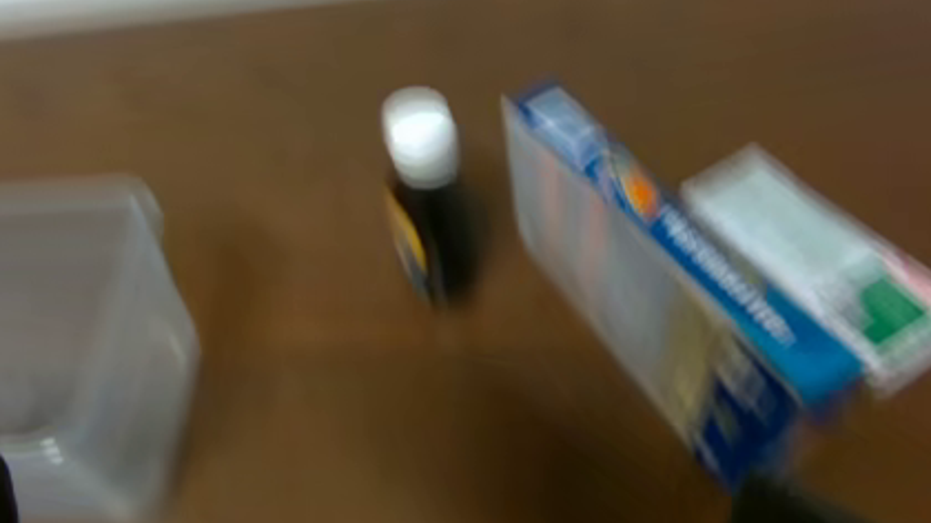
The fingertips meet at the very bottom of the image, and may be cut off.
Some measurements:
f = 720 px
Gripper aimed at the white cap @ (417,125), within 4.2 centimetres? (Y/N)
Y
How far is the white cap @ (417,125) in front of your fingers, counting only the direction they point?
Roughly 0.227 metres.
